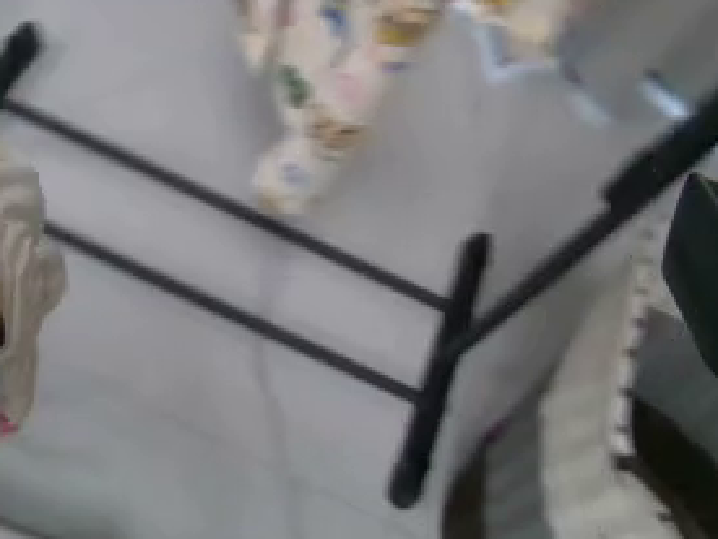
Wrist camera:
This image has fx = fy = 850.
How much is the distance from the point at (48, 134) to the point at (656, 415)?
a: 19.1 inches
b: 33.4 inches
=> b: 33.4 inches
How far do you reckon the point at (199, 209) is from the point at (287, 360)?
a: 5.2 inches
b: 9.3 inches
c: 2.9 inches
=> b: 9.3 inches
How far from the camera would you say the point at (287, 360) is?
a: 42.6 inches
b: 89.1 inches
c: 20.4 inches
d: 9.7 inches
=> a: 42.6 inches
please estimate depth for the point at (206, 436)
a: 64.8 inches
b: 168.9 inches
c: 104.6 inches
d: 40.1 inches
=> d: 40.1 inches
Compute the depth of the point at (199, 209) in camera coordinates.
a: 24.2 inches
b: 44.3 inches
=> b: 44.3 inches
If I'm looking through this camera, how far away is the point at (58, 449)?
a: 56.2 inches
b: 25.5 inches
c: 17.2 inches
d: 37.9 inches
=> d: 37.9 inches
